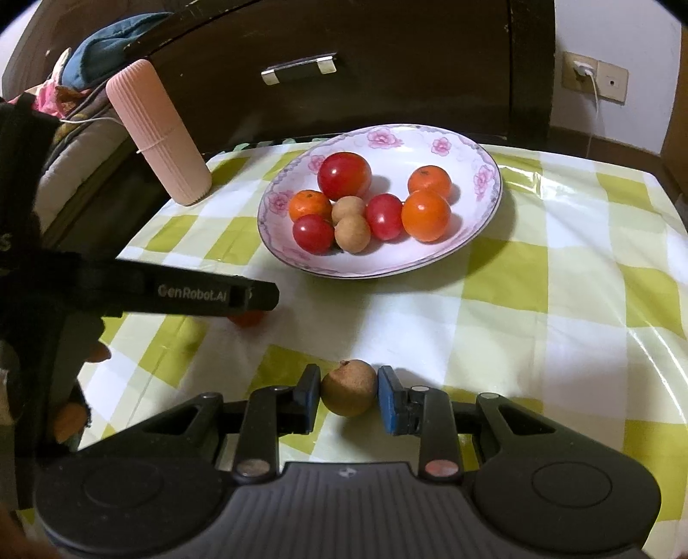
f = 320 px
Operator: What depth would a depth sensor at the camera report for the brown longan seen at x=348, y=396?
Robot: 132 mm
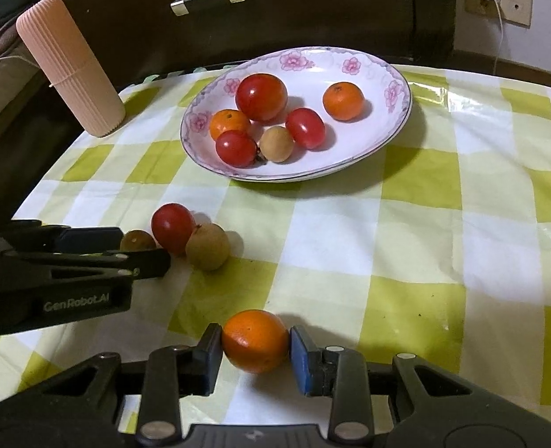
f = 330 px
Operator: What depth would a depth sensor at the camera report for the checked tablecloth seen at x=449, y=258?
Robot: 173 mm
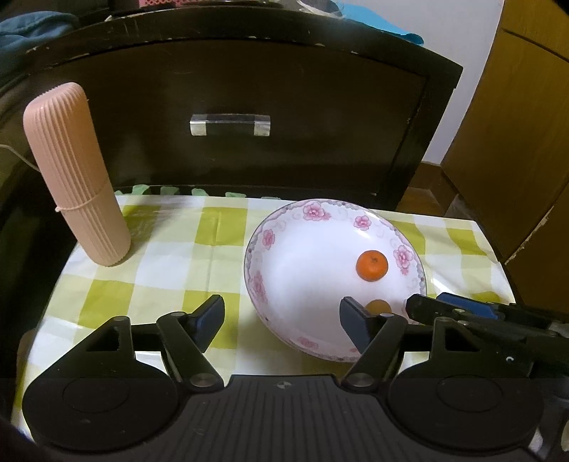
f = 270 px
Operator: What depth would a depth sensor at the camera report for the ribbed pink case seen at x=76, y=174?
Robot: 160 mm
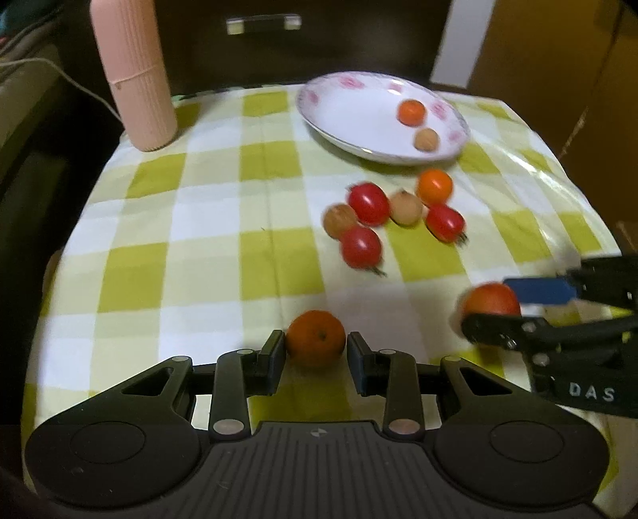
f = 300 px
Operator: What depth would a depth sensor at the camera report for the small orange mandarin seen at x=315, y=337?
Robot: 142 mm
